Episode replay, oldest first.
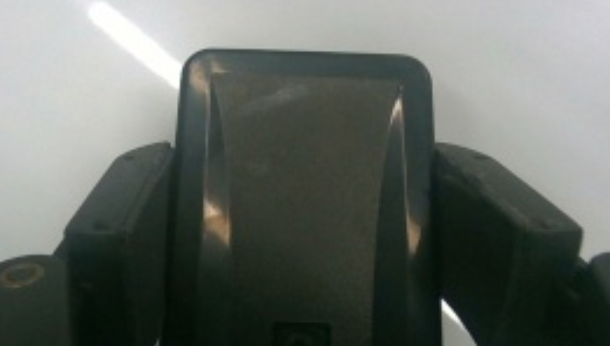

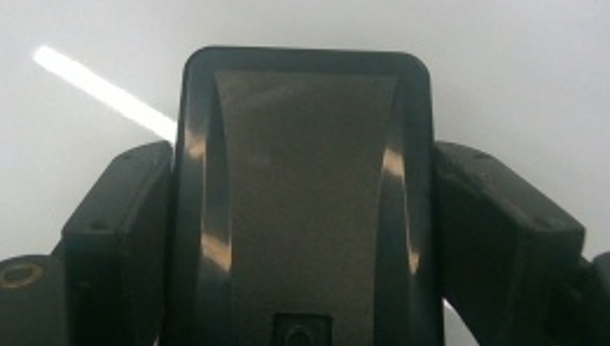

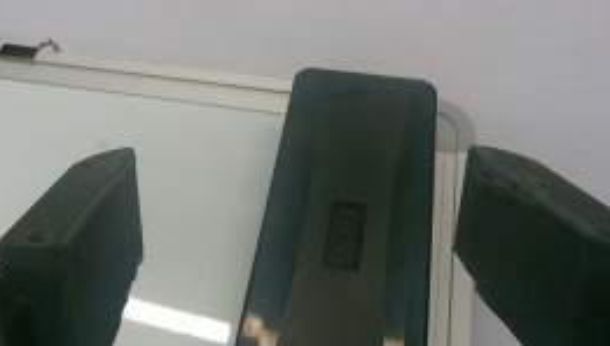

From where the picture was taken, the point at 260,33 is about 24.9 cm away.
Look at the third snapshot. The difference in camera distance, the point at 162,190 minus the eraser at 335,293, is 5.2 cm.
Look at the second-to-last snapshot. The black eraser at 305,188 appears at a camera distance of 8.5 cm.
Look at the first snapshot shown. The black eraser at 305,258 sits 8.2 cm from the camera.
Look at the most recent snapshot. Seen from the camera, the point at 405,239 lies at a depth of 14.9 cm.
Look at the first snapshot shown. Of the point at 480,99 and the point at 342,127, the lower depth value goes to the point at 342,127.
